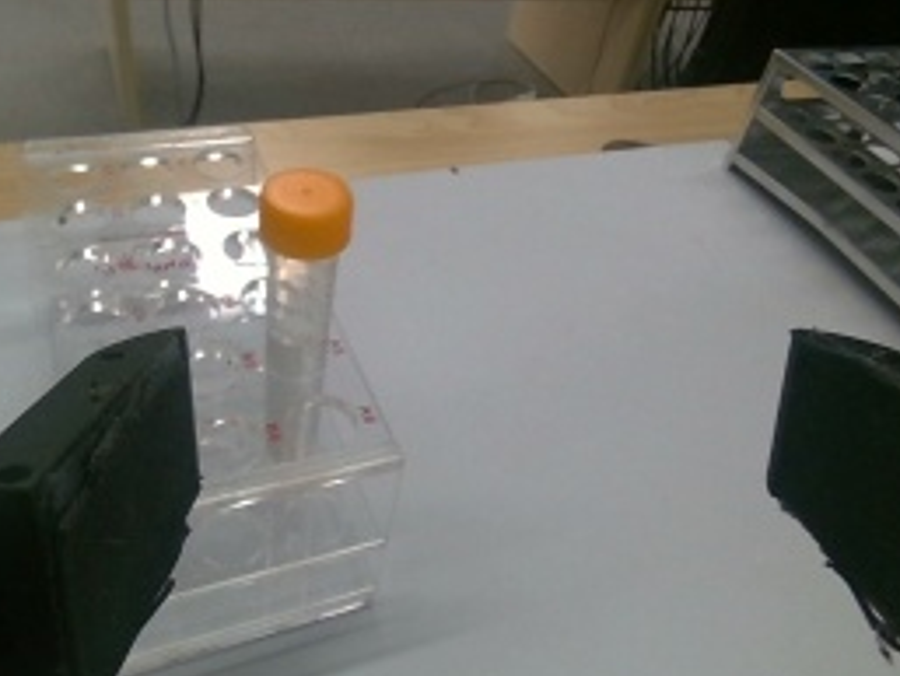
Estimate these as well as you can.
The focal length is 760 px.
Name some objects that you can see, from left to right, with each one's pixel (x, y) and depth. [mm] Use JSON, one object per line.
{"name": "clear acrylic rack", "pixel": [134, 232], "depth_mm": 233}
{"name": "tube with orange cap", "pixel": [306, 215], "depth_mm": 162}

